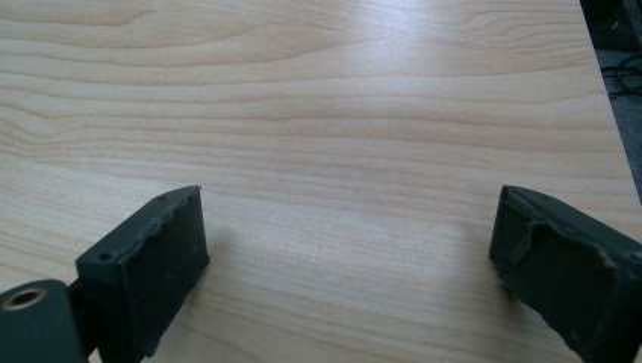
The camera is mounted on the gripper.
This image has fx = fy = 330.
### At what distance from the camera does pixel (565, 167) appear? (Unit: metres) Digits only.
0.114

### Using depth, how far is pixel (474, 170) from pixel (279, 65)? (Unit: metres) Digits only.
0.086

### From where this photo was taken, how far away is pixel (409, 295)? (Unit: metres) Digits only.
0.095

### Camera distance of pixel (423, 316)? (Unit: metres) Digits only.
0.092

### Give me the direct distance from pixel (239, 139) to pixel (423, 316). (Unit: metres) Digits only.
0.083

